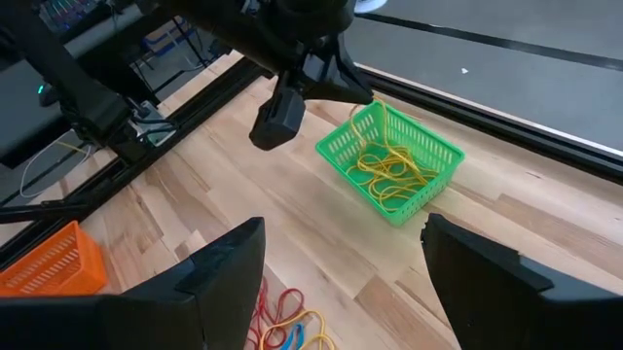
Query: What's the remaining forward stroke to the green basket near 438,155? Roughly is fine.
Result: Around 11 inches to go.
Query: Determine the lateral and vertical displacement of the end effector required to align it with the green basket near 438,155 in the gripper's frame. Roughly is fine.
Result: Go 5 inches to the right and 2 inches down.
